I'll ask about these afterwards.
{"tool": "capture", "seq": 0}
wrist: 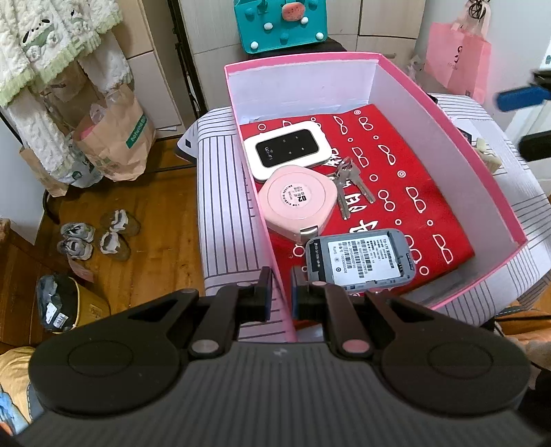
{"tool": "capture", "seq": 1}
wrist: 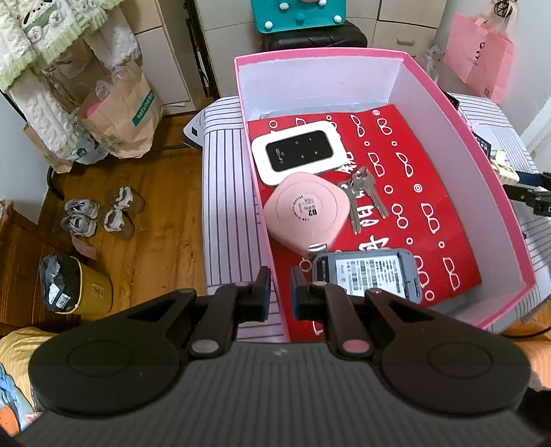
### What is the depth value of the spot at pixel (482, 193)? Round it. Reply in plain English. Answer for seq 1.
It's roughly 19 cm from the lens.

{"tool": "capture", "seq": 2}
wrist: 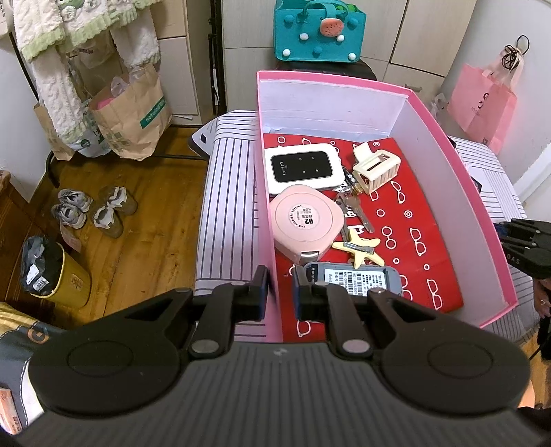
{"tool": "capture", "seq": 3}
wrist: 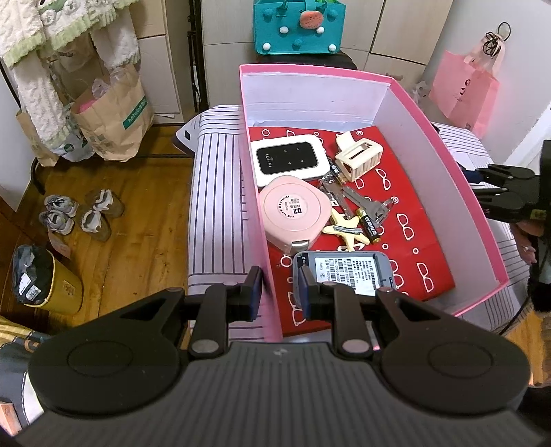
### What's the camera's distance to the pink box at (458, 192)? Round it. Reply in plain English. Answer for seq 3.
22 cm or so.

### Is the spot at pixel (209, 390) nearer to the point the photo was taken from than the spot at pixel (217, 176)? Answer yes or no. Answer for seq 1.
yes

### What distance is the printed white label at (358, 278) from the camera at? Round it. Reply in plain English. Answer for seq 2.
23 cm from the camera.

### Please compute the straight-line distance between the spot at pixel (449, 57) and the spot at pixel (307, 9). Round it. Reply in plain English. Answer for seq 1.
My estimate is 62 cm.

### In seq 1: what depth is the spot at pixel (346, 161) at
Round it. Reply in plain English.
Roughly 29 cm from the viewpoint.

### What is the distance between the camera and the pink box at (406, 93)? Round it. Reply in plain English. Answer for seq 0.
Roughly 26 cm.

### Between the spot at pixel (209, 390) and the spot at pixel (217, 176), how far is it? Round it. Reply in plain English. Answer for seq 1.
That's roughly 27 cm.

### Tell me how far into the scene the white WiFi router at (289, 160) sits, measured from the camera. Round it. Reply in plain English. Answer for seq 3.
The depth is 30 cm.

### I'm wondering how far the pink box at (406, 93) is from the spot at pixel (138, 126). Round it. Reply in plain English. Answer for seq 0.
~102 cm

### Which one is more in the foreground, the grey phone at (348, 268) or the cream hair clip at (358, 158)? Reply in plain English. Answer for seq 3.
The grey phone is in front.

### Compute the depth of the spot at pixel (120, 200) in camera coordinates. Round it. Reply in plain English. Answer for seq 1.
It's 99 cm away.

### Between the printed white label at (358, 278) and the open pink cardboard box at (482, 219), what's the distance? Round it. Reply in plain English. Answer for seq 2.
I get 14 cm.

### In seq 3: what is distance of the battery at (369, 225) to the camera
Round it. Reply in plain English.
Maybe 27 cm.

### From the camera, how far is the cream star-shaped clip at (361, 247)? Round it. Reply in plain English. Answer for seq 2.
The camera is 25 cm from the cream star-shaped clip at (361, 247).

